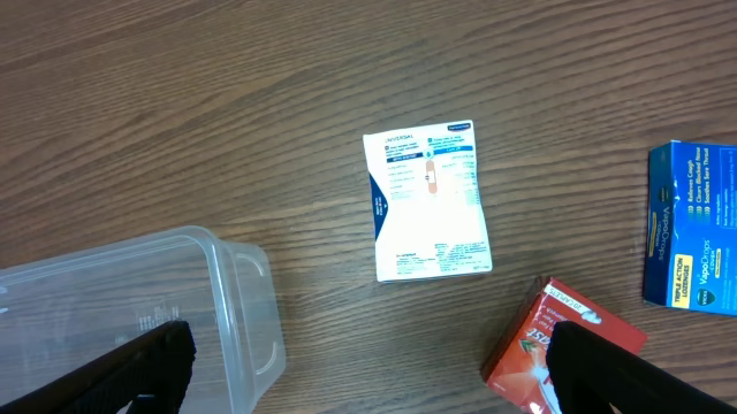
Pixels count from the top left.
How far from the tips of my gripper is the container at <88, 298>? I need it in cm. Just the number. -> 35.9
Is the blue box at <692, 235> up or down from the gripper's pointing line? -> down
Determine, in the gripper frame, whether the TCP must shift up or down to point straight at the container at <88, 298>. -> down
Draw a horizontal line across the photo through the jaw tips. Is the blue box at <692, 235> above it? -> yes
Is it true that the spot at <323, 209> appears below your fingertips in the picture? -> no
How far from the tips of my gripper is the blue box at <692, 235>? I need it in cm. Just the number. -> 26.2
